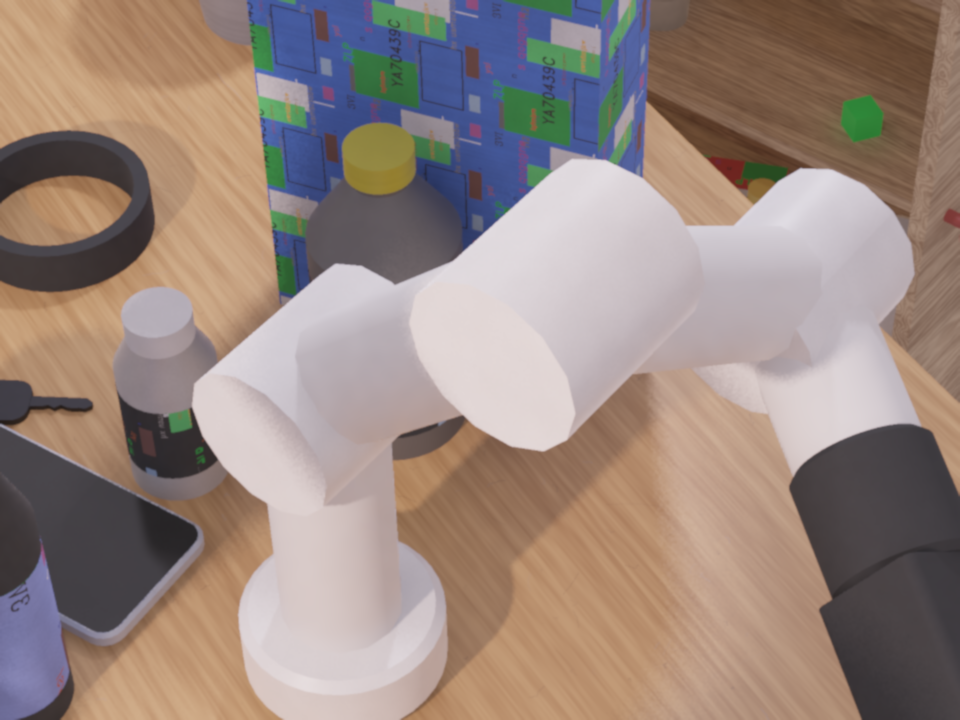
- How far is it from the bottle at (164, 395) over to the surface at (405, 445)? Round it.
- 12 cm
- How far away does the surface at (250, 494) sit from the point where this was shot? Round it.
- 108 cm
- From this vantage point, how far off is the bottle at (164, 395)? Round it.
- 103 cm
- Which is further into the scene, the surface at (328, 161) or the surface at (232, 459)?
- the surface at (328, 161)
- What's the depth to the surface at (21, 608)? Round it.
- 93 cm
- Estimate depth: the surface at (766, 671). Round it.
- 101 cm
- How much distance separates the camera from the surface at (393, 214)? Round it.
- 100 cm
